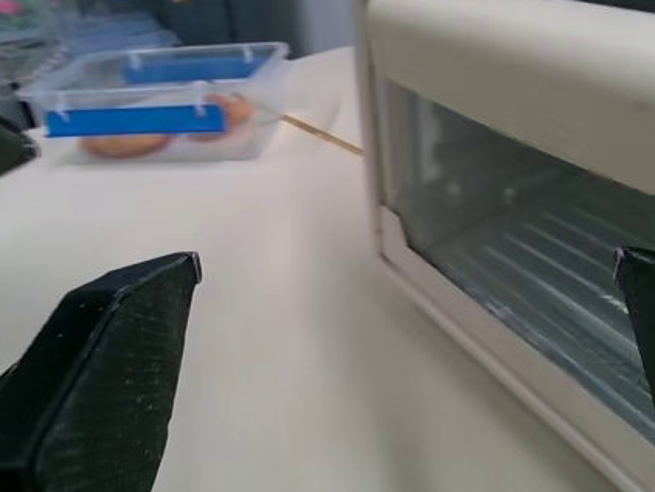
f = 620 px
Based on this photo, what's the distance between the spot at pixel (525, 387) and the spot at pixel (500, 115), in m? roughly 0.121 metres
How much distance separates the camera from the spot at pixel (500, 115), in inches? roughly 5.6 inches
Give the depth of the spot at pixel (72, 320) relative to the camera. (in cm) roughly 7.4 centimetres
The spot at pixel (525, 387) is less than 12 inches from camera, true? yes
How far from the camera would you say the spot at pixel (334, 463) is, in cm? roughly 24.0 centimetres
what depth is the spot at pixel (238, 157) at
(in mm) roughly 514 millimetres
